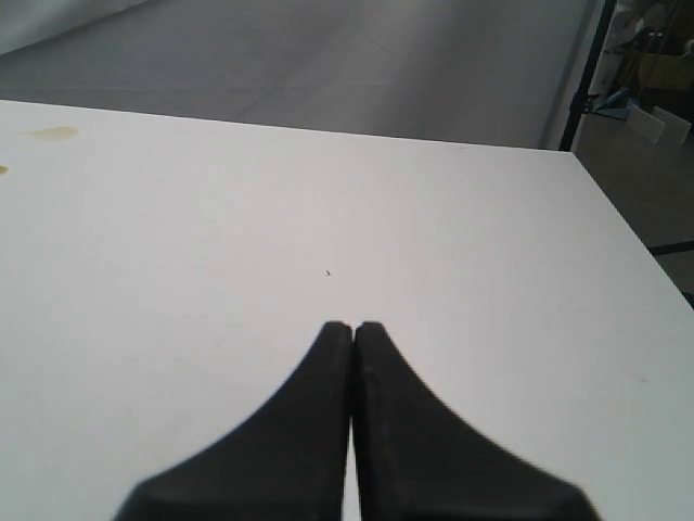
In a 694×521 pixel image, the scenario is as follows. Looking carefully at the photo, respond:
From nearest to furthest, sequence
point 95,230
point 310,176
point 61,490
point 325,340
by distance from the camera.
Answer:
point 325,340 → point 61,490 → point 95,230 → point 310,176

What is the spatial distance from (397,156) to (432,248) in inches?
7.51

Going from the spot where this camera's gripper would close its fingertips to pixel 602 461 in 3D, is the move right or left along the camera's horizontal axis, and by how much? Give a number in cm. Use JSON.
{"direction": "right", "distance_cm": 15.4}

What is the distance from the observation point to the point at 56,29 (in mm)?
1080

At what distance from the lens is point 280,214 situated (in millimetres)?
517

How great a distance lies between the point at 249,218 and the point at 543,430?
306mm

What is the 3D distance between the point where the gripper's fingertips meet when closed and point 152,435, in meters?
0.23

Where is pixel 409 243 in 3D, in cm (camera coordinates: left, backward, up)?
(-5.9, -49.9, -0.5)

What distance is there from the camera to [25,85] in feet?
3.71

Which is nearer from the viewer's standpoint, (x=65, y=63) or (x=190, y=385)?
(x=190, y=385)

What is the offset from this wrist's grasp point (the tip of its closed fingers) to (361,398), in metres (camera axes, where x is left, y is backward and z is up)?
(-0.001, 0.026, 0.005)

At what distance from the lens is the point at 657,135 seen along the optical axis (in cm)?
334.6

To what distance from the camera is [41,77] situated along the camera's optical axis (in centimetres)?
112.5

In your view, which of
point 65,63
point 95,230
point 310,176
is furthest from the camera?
point 65,63

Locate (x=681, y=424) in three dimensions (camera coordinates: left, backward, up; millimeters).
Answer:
(-221, -355, -123)

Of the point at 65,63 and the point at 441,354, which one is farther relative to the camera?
the point at 65,63

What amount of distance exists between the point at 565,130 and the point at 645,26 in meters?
3.33

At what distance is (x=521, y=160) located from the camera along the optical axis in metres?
0.68

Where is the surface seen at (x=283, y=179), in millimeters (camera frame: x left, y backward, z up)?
(67, -577, 64)

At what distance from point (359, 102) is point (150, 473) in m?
1.01

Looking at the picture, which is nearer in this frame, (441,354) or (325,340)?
(325,340)

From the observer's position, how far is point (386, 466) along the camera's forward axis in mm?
62

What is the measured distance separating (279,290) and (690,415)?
0.989 feet

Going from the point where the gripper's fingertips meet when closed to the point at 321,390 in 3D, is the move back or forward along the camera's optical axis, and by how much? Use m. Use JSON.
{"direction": "back", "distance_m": 0.034}

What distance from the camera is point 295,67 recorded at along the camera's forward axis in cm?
115.0

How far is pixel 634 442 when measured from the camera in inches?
13.42

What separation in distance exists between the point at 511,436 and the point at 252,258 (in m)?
0.24
